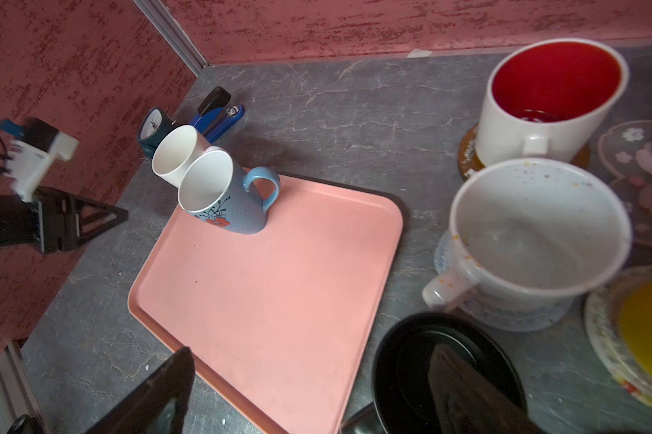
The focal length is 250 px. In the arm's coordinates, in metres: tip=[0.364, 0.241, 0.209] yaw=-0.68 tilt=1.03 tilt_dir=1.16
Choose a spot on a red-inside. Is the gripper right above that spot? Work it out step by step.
Red-inside: pixel (554, 98)
Spot straight below the gripper: (385, 366)
Gap right in the picture ≈ 0.195 m
Gap up in the picture ≈ 0.204 m
Picture right, in the arm's axes = (cos(yaw), sin(yaw)) = (cos(-0.68), sin(-0.68)) = (0.778, -0.629)
Picture up, in the arm's axes = (-sin(yaw), cos(yaw)) = (0.629, 0.778)
Move = gap right × picture right + gap up × picture up = 0.195 × (0.778, -0.629) + 0.204 × (0.629, 0.778) = (0.280, 0.036) m
New position = tip + move = (0.364, 0.241) + (0.280, 0.036) = (0.644, 0.277) m
Distance to move = √(0.280² + 0.036²) = 0.282 m
Lined up (within 0.02 m)? 0.282 ≥ 0.02, so no
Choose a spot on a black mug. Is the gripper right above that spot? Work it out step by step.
Black mug: pixel (409, 371)
Spot straight below the gripper: (385, 366)
Gap right in the picture ≈ 0.023 m
Gap up in the picture ≈ -0.005 m
Picture right, in the arm's axes = (cos(yaw), sin(yaw)) = (cos(-0.68), sin(-0.68)) = (0.778, -0.629)
Picture up, in the arm's axes = (-sin(yaw), cos(yaw)) = (0.629, 0.778)
Move = gap right × picture right + gap up × picture up = 0.023 × (0.778, -0.629) + (-0.005) × (0.629, 0.778) = (0.015, -0.018) m
New position = tip + move = (0.364, 0.241) + (0.015, -0.018) = (0.379, 0.223) m
Distance to move = √(0.015² + (-0.018)²) = 0.023 m
Lined up (within 0.02 m)? 0.023 ≥ 0.02, so no
